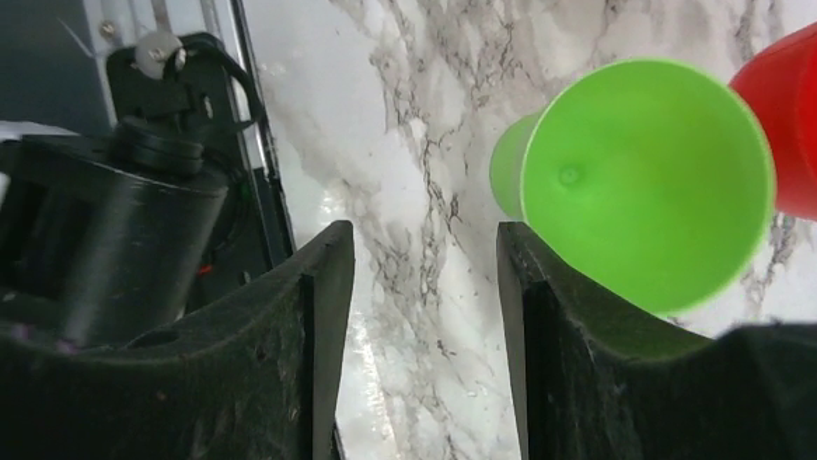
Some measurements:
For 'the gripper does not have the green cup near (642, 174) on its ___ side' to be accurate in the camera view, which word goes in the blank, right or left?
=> left
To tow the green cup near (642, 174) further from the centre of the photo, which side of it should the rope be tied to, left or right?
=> right
